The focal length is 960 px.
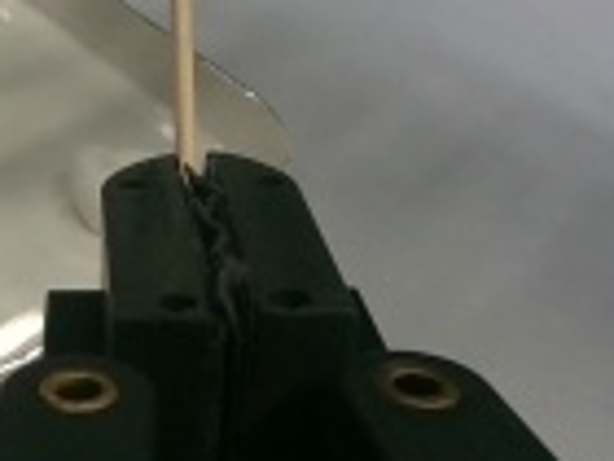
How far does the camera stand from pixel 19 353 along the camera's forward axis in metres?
0.21

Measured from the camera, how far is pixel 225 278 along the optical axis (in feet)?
0.28

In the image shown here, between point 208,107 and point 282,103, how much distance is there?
4.1 cm

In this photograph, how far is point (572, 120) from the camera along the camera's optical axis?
383 millimetres

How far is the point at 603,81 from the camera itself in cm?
41.3

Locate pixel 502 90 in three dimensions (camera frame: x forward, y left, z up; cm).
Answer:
(38.2, -7.1, 5.3)

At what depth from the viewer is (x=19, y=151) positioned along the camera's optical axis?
0.859 ft

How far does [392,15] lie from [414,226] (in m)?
0.12

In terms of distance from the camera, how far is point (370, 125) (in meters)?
0.34

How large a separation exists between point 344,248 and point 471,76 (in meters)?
0.13

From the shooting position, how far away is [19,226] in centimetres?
24.3

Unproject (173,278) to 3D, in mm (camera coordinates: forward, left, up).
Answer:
(83, 12, -4)

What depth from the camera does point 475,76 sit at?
383mm

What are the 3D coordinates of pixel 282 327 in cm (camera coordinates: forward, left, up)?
(7.8, 0.2, -0.8)

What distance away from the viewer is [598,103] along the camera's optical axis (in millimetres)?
400

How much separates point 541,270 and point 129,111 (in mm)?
135

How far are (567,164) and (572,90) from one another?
53 mm

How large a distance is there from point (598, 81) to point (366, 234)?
165 millimetres
